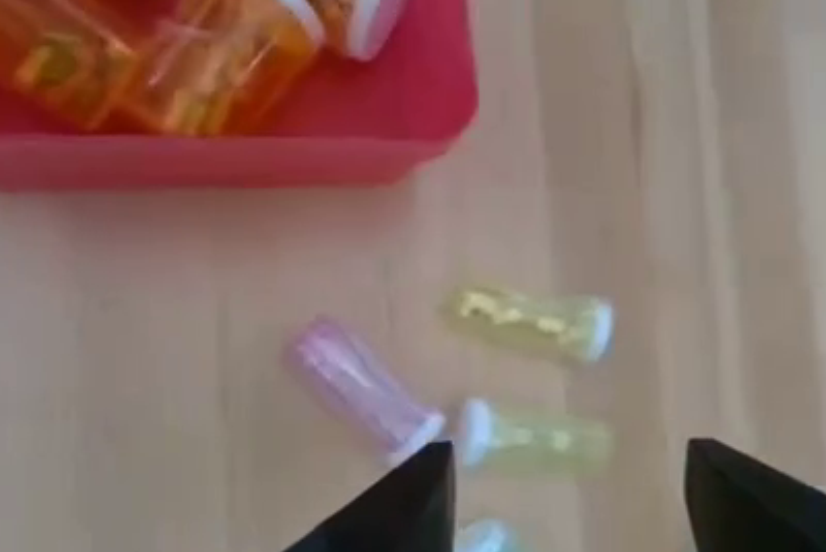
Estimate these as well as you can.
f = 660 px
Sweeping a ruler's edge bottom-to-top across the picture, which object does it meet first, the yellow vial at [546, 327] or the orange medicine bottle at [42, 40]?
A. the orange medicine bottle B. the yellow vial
B

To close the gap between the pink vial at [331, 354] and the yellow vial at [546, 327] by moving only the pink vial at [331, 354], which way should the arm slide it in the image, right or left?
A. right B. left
A

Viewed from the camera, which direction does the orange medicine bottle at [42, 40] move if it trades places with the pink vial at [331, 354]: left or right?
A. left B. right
B

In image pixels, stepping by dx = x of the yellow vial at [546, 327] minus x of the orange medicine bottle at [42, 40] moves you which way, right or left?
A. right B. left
A

